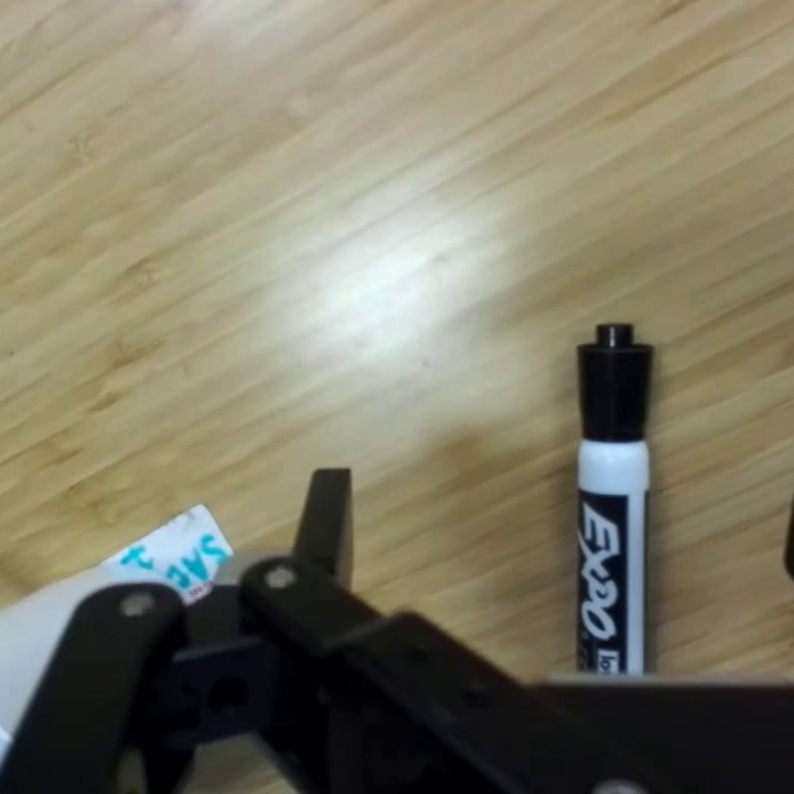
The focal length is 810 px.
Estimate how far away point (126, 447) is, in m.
0.229
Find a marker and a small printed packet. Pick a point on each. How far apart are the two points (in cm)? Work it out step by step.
Marker: at (613, 360), depth ≈ 18.7 cm
Small printed packet: at (176, 558), depth ≈ 23.2 cm
Gap across the image ≈ 12.7 cm
Depth gap = 23.2 − 18.7 = 4.5 cm
Straight-line distance = √(gap across the image² + depth gap²) = √(12.7² + 4.5²) = 13.5 cm
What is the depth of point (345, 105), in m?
0.204
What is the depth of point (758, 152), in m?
0.190
